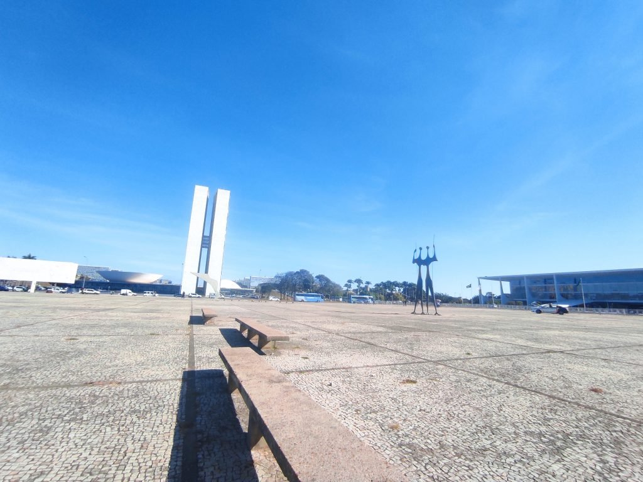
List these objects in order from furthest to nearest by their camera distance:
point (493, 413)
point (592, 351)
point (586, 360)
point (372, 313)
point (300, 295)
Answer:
point (300, 295) > point (372, 313) > point (592, 351) > point (586, 360) > point (493, 413)

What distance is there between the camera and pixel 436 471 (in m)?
1.73

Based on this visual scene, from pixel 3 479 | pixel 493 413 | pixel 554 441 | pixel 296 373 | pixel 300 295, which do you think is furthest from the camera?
pixel 300 295

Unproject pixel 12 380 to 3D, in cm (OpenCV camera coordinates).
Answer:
(-315, 142, 313)

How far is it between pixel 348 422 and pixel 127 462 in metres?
1.44

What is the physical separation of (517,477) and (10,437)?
3137 millimetres

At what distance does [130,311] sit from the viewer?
1257 centimetres

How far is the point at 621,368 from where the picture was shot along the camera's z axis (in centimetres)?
445

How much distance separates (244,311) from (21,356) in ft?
37.0

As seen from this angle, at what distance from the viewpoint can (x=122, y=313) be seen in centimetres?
1139

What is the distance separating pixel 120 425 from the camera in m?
2.24

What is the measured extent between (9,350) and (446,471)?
5.94 metres

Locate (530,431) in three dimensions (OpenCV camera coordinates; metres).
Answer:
(1.54, 1.41, 2.27)

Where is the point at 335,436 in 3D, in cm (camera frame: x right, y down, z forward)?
(7, 97, 152)

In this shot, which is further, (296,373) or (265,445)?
(296,373)

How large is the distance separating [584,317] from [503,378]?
27.9 m

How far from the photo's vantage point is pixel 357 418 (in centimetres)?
241

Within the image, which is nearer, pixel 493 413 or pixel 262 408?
pixel 262 408

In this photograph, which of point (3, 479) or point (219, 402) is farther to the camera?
point (219, 402)

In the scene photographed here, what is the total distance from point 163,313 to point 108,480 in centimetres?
1202

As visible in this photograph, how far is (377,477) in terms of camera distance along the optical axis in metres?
1.18

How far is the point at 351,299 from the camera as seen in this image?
65.1m

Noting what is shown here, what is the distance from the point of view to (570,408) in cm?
274
